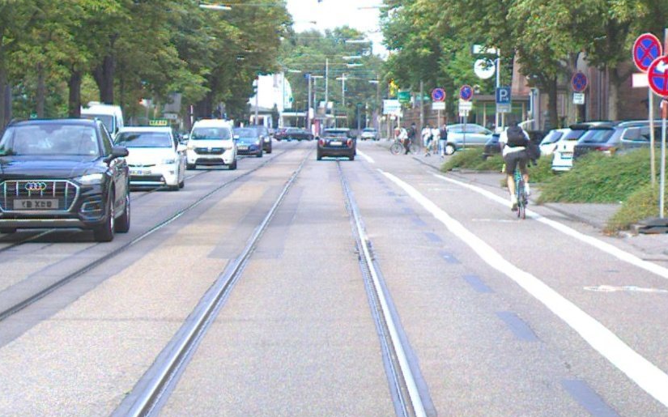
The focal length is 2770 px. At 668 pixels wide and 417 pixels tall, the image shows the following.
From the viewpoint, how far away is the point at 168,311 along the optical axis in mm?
22669

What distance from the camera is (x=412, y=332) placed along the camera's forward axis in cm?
2076

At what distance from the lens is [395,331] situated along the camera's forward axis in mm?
20329

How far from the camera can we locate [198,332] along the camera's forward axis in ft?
66.2

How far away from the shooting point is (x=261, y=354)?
18448mm

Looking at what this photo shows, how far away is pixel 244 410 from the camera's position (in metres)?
14.8

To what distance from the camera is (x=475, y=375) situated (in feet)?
55.8

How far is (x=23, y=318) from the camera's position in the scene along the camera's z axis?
21763 mm

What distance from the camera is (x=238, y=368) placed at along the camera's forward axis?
57.1 ft
